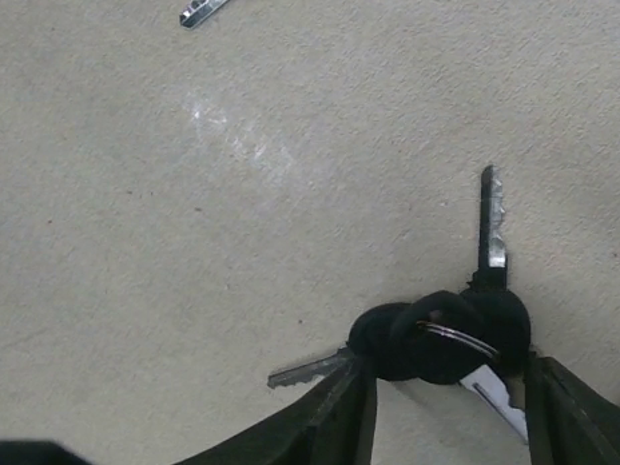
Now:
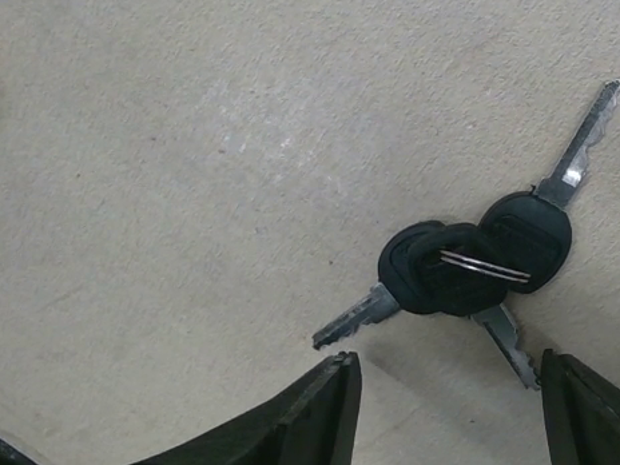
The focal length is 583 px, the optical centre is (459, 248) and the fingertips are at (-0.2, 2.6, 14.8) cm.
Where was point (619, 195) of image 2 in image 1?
[579, 276]
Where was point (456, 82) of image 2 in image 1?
[430, 161]
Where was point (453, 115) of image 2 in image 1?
[426, 192]
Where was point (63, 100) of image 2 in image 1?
[39, 149]
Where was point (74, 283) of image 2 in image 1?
[37, 326]
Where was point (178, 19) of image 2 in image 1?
[162, 81]
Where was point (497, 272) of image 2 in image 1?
[471, 341]
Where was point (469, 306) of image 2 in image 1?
[441, 375]
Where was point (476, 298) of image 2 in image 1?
[448, 367]
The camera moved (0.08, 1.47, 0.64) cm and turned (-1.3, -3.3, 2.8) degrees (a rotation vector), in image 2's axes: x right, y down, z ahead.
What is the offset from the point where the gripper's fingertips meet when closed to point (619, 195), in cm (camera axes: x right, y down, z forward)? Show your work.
Match in image 1: (579, 276)
Lens distortion: small
Without the rotation = (579, 276) rotated by (1.3, 3.3, -2.8) degrees = (615, 256)
Disparity in y = 256 - 195 = 61 px
Pixels from centre = 256 - 248 = 8 px
Depth = (focal length * move down - pixels from centre * move ahead) / disparity = (583 * 1.47 - 8 * 0.64) / 61 = (857.01 - 5.12) / 61 = 851.89 / 61 = 14.0 cm
Right of the camera = (x - centre x) * depth / focal length = (619 - 459) * 14.0 / 583 = 3.8 cm
Down from the camera = (y - centre y) * depth / focal length = (195 - 248) * 14.0 / 583 = -1.3 cm
Offset = (right, down, depth) - fingertips = (3.8, -1.3, 14.0) - (-0.2, 2.6, 14.8) = (4.0, -3.9, -0.8) cm
Between the fingers? no
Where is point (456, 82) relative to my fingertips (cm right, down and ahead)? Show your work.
Match in image 1: (430, 161)
Lens distortion: small
Without the rotation = (430, 161) rotated by (1.3, 3.3, -2.8) degrees = (459, 148)
Disparity in y = 148 - 82 = 66 px
Pixels from centre = 148 - 248 = -100 px
Depth = (focal length * move down - pixels from centre * move ahead) / disparity = (583 * 1.47 - (-100) * 0.64) / 66 = (857.01 - (-64)) / 66 = 921.01 / 66 = 14.0 cm
Right of the camera = (x - centre x) * depth / focal length = (456 - 459) * 14.0 / 583 = -0.1 cm
Down from the camera = (y - centre y) * depth / focal length = (82 - 248) * 14.0 / 583 = -4.0 cm
Offset = (right, down, depth) - fingertips = (-0.1, -4.0, 14.0) - (-0.2, 2.6, 14.8) = (0.1, -6.6, -0.8) cm
Between the fingers? no
